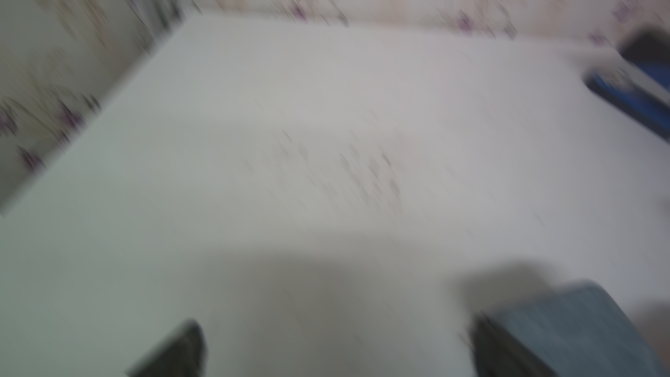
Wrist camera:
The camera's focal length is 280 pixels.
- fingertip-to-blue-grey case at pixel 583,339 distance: 125 millimetres.
